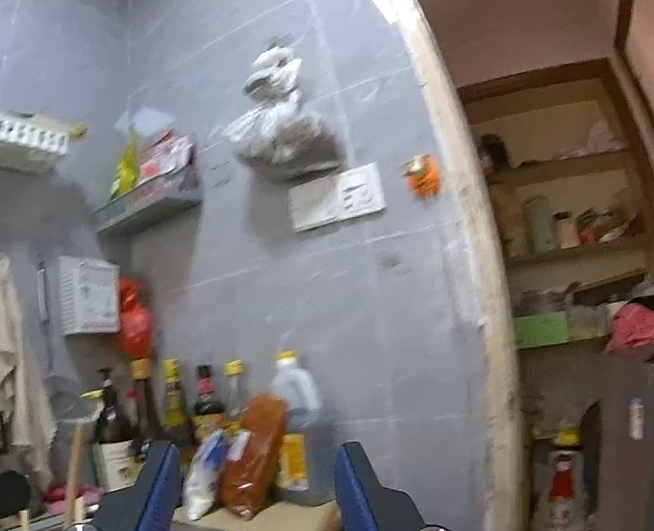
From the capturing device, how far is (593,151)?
1658 millimetres

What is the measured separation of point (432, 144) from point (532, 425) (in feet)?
4.897

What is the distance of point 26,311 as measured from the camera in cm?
70.6

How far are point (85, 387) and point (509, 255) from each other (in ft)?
5.572

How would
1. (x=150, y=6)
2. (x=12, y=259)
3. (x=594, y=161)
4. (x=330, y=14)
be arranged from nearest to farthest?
(x=12, y=259)
(x=330, y=14)
(x=150, y=6)
(x=594, y=161)

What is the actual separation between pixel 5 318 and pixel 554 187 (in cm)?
207.0

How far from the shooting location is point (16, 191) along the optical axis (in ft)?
2.424

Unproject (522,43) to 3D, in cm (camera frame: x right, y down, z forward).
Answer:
(98.2, -110.2, 179.2)

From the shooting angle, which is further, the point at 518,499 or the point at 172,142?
the point at 172,142

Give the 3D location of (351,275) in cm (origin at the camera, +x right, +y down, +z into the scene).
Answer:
(4.2, 1.6, 74.6)

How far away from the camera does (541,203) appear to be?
5.919 ft

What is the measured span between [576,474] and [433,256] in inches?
48.22

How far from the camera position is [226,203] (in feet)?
2.887

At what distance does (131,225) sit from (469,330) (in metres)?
0.740

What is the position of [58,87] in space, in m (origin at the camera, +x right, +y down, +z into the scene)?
(-0.631, -0.477, 0.881)

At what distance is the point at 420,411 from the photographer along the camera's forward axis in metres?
0.665

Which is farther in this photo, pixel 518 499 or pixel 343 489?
pixel 518 499

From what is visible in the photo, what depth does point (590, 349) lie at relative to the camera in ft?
5.328

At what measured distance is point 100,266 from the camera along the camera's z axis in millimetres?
825

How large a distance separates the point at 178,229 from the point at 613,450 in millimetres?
1347

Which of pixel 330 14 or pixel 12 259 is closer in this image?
pixel 12 259

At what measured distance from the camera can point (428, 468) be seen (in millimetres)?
644

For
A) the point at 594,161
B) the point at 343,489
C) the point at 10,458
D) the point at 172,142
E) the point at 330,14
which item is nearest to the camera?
the point at 343,489
